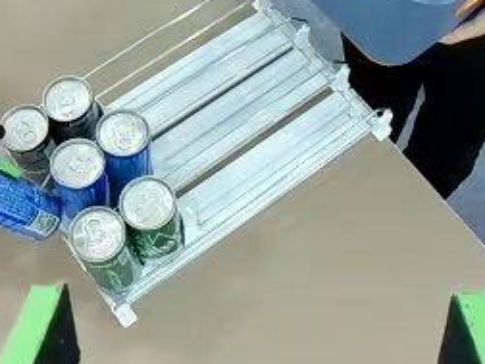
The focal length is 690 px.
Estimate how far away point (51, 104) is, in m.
0.680
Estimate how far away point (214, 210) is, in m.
0.759
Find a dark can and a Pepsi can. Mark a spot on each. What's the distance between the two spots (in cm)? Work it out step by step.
Dark can: at (147, 203), depth ≈ 61.8 cm
Pepsi can: at (2, 201), depth ≈ 58.3 cm
Difference across the image ≈ 12.5 cm
Depth difference = 61.8 − 58.3 = 3.5 cm
Distance = √(difference across the image² + depth difference²) = √(12.5² + 3.5²) = 13.0 cm
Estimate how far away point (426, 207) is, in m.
0.768
